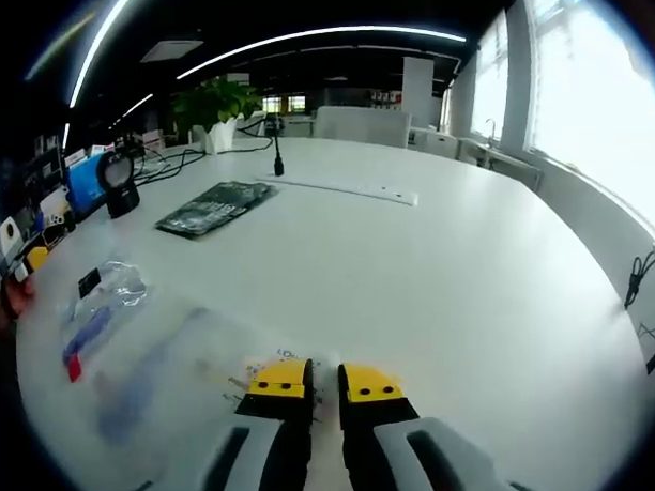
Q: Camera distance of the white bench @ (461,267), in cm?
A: Maybe 20.0 cm.
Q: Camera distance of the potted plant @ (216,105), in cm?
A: Maybe 62.0 cm.
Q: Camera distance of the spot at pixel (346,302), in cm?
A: Maybe 16.6 cm.
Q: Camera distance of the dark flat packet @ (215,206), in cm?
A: Maybe 29.2 cm.
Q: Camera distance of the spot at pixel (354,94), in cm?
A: Maybe 460.7 cm.
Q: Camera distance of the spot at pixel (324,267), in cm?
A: Maybe 20.0 cm.
